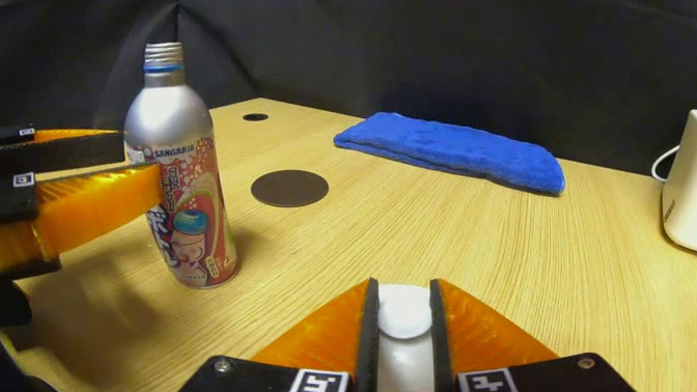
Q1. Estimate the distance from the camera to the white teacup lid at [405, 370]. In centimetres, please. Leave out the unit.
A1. 10.2

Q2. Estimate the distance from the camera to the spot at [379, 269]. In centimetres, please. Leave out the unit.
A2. 27.2

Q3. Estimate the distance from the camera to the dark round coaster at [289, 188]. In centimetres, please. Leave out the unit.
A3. 39.9

